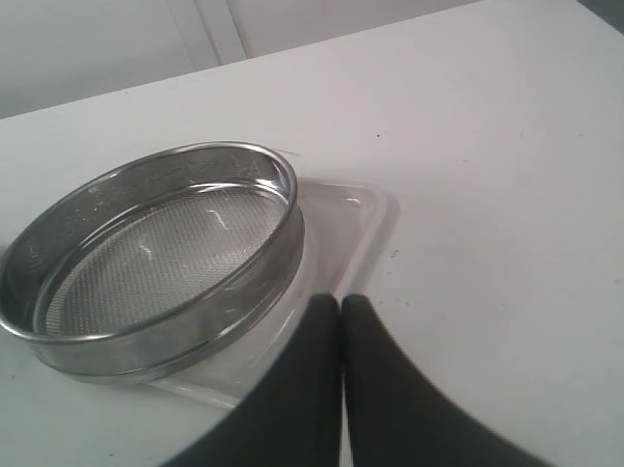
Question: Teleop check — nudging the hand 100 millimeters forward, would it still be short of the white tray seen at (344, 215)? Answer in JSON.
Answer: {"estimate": true}

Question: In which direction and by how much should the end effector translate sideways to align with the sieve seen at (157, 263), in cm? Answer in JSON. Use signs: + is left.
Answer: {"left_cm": 13.2}

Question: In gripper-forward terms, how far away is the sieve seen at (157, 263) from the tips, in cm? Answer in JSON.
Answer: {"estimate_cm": 25.7}

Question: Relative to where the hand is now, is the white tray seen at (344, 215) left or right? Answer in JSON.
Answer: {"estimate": "right"}

